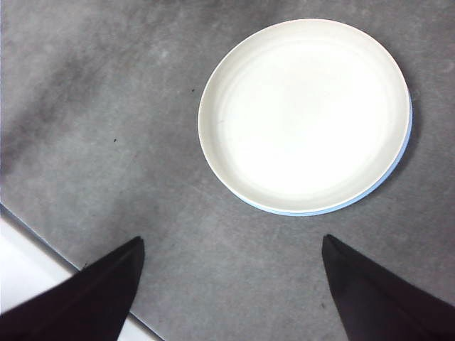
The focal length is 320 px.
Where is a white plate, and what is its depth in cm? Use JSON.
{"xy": [306, 115], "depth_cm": 34.1}
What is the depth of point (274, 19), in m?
0.40
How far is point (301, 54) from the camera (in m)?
0.36
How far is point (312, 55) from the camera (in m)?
0.35
